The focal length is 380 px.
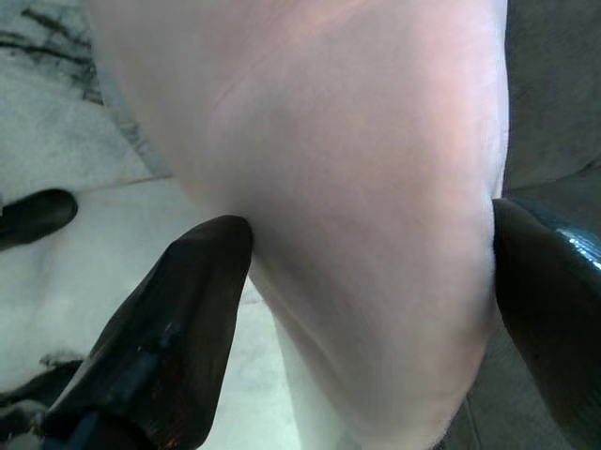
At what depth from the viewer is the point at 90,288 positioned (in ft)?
2.003

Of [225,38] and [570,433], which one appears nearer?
[570,433]

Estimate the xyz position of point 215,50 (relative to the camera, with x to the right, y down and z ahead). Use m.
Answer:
(-0.021, -0.041, 0.092)

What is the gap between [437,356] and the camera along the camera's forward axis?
84mm

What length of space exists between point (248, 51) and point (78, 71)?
0.715 m

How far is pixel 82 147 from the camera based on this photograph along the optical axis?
63.6 cm

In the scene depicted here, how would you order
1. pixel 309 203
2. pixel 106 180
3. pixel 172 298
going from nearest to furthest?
pixel 172 298
pixel 309 203
pixel 106 180

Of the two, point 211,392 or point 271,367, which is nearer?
point 211,392

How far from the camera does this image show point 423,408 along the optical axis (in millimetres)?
95

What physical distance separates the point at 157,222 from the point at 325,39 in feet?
2.076

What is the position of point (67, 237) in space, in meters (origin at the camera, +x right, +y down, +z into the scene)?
(-0.381, 0.032, 0.613)

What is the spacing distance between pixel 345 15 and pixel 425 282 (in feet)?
0.185

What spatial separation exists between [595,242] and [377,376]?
0.183ft

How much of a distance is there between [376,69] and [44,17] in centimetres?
80.7

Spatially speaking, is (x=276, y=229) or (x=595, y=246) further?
(x=276, y=229)

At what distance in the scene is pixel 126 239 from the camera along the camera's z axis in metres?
0.637

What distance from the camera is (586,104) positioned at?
0.259 metres

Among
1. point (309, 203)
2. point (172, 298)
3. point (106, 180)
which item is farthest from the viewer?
point (106, 180)

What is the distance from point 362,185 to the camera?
76mm

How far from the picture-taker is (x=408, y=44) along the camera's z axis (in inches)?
2.82

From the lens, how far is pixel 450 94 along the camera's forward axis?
7.0 centimetres

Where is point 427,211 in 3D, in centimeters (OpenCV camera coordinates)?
(2.5, -0.1, 7.2)
